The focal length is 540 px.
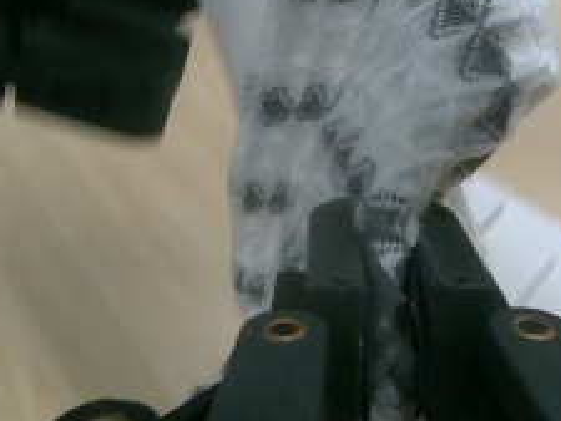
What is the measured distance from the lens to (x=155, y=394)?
25.2 centimetres

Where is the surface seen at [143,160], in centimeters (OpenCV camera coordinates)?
(-8.7, -3.2, 35.6)

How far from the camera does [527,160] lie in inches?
13.45

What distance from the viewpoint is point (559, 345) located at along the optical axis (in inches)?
2.47

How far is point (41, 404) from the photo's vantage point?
0.827 ft

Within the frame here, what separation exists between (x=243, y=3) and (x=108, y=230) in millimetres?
208

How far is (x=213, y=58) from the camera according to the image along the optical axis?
0.43 metres

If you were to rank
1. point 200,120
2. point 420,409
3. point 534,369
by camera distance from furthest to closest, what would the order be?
1. point 200,120
2. point 420,409
3. point 534,369

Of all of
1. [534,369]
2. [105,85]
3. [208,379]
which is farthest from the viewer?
[208,379]

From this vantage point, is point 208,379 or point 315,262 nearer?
point 315,262

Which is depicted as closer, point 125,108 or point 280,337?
point 280,337

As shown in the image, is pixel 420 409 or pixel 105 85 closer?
pixel 420 409

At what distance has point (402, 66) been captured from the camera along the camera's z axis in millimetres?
85

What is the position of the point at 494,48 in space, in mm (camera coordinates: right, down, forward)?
(31, -23, 75)

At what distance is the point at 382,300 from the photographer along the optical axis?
0.268 feet

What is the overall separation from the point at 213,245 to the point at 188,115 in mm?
118

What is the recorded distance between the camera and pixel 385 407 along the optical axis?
80 mm

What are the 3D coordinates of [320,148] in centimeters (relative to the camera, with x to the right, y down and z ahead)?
(0.8, -1.3, 11.1)

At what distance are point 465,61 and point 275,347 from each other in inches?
1.91

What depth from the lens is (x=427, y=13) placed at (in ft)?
0.27

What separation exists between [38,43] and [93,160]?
0.694 ft

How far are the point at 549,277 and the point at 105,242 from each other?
0.782 feet
